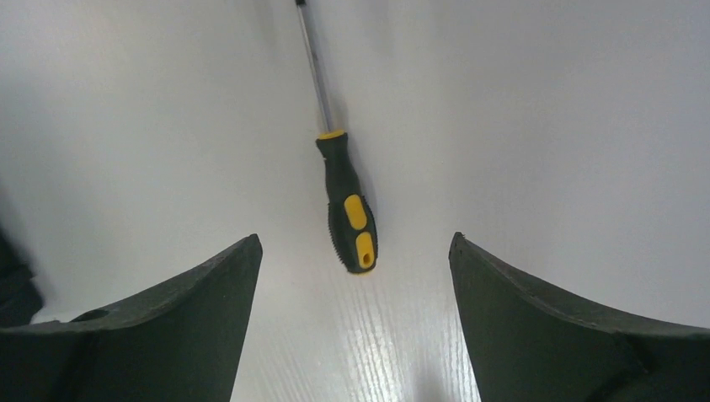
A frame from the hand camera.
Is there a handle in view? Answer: Yes.
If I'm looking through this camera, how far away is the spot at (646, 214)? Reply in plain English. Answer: From the viewpoint of this photo, the spot at (646, 214) is 8.2 inches away.
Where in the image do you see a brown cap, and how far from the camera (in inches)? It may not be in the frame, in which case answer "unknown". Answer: unknown
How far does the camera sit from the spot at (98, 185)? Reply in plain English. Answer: The spot at (98, 185) is at a depth of 8.3 inches.
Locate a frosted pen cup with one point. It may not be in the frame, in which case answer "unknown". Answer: unknown
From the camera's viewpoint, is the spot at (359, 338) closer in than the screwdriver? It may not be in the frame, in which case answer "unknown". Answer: No.
